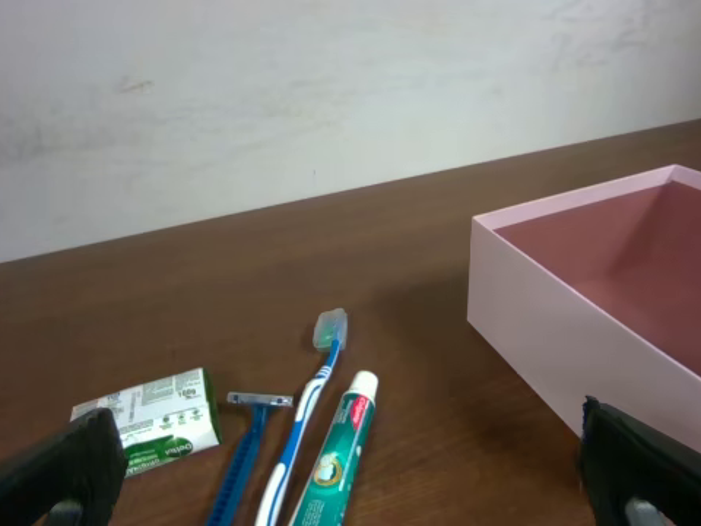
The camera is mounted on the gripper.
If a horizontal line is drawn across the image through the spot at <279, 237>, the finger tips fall below it.
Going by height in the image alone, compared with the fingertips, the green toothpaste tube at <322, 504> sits lower.
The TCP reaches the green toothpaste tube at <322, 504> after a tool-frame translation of 0.016 m left, 0.147 m down and 0.094 m forward.
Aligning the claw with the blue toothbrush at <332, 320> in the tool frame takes 0.017 m left and 0.135 m down.
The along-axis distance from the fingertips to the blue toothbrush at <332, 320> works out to 0.250 m.
